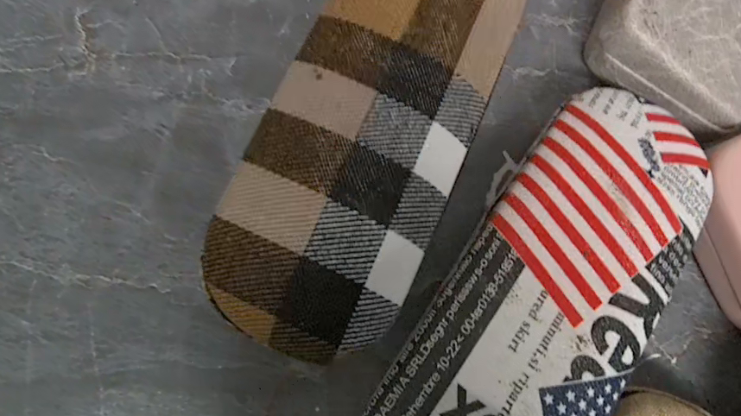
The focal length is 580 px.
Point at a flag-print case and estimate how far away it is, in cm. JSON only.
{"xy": [502, 383], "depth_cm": 16.4}
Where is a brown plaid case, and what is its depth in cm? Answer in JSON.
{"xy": [329, 211], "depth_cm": 16.0}
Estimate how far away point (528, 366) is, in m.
0.17
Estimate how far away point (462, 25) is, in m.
0.18
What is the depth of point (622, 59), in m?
0.22
